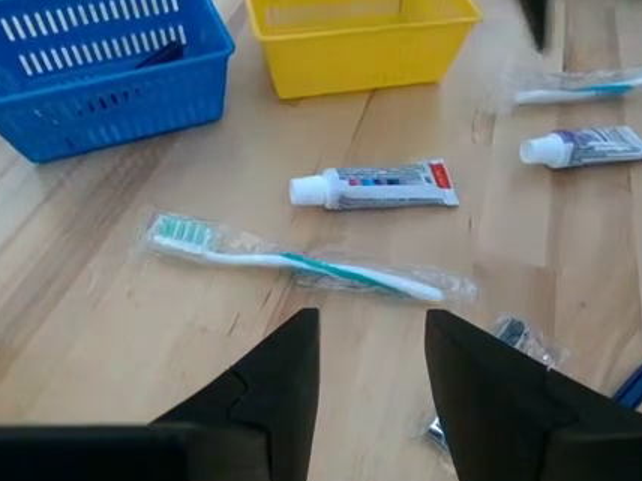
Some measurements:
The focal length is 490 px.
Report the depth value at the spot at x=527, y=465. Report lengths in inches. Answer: 2.4 inches
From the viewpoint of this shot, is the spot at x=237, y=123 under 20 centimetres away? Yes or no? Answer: No
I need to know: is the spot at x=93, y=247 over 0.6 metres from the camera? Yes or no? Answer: No
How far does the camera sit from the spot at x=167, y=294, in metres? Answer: 0.258 metres
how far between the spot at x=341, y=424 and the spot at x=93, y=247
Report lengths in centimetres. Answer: 16.8 centimetres
